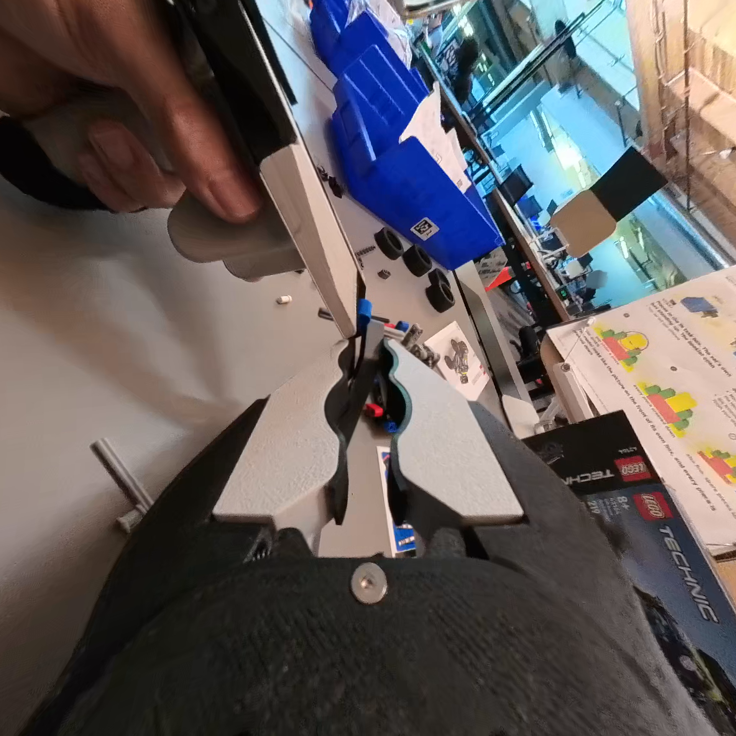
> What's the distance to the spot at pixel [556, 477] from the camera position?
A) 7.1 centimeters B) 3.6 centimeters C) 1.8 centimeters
A)
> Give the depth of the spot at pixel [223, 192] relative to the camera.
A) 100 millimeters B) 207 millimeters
A)
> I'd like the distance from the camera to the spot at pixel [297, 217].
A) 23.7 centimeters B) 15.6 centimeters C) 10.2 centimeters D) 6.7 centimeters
C)
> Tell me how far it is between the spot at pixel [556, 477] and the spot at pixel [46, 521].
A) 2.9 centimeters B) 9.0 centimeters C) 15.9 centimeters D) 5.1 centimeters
C)
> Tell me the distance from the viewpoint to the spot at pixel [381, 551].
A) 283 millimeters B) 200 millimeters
B)
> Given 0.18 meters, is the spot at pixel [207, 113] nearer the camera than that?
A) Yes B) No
A)
